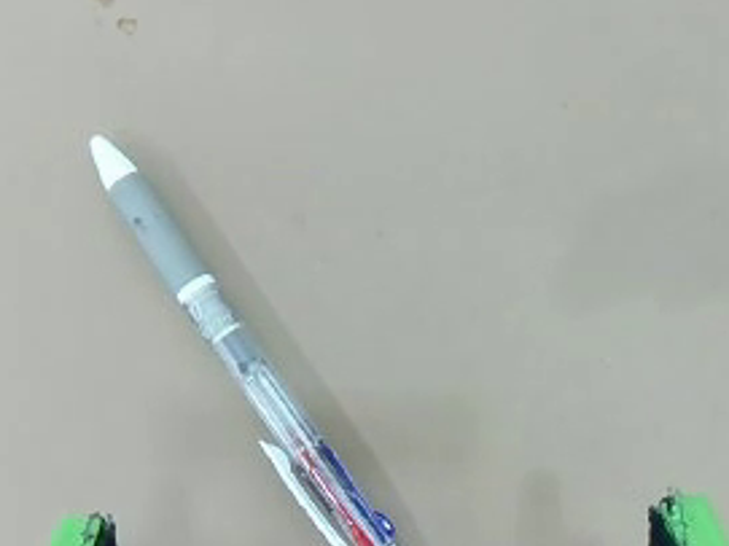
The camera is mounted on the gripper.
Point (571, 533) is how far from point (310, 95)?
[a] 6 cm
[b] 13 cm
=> [b]
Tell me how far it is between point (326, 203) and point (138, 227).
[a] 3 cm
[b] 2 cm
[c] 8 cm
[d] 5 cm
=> [d]
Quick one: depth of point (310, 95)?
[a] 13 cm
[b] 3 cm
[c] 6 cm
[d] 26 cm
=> [d]
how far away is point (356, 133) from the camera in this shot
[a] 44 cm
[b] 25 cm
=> [b]
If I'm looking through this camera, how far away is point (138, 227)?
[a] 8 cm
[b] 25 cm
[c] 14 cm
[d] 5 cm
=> [b]
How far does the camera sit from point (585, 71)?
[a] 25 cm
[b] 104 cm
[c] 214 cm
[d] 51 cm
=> [a]
